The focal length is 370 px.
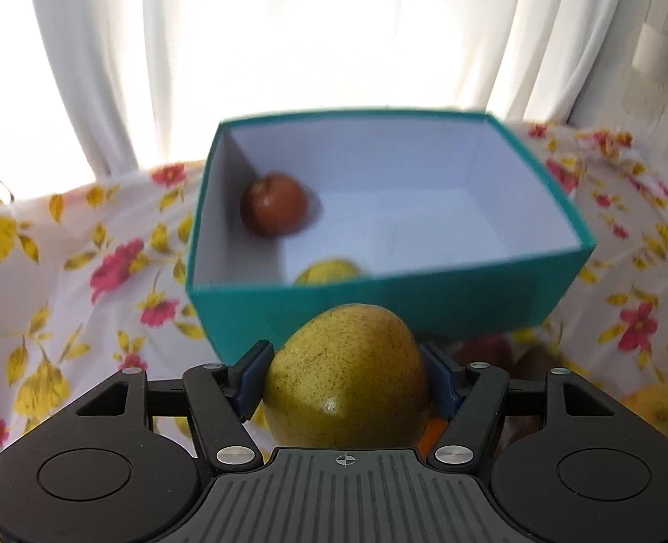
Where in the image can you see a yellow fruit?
[327,273]

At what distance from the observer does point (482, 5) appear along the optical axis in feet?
1.217

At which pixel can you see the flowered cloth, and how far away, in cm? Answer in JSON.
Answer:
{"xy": [71, 278], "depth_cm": 33.5}

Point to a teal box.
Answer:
(373, 297)

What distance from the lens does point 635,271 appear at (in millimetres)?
351

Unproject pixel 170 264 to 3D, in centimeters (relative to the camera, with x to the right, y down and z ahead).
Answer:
(-16.5, -0.6, 35.0)

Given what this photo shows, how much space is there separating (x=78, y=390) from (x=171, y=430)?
0.337 ft

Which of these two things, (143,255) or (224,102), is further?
(224,102)

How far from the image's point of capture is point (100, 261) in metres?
0.351

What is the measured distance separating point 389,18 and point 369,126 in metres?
0.171

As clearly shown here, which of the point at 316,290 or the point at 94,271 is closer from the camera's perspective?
the point at 316,290

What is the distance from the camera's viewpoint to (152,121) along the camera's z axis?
38.5cm

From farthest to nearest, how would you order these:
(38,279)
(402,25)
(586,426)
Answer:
(402,25) → (38,279) → (586,426)

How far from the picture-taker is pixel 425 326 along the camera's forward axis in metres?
0.260

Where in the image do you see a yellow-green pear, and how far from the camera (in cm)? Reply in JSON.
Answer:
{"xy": [348, 377], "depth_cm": 10.2}

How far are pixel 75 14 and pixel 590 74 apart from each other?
806mm

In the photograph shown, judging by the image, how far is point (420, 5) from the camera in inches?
14.51

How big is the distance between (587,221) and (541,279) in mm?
260

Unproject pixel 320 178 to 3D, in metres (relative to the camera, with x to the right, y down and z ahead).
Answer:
(-0.015, -0.101, 0.397)

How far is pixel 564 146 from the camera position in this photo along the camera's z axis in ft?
1.684

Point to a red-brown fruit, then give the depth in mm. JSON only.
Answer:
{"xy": [273, 202], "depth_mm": 346}

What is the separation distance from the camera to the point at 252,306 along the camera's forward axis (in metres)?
0.213
